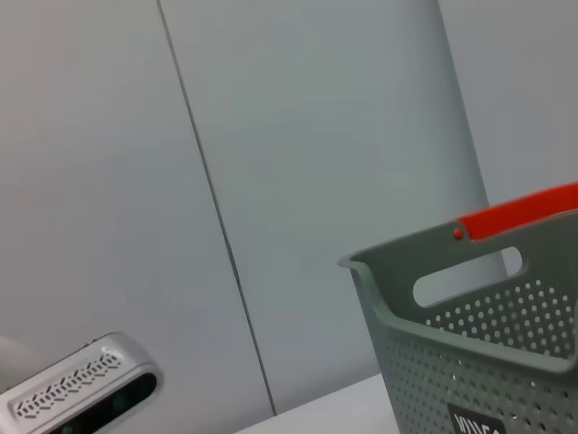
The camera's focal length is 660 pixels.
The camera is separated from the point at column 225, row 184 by 0.821 m.
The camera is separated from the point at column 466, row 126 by 0.909 m.
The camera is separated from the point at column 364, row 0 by 0.863 m.
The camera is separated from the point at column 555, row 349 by 0.591 m.
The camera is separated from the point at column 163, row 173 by 0.799 m.
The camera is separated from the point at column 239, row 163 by 0.826 m.
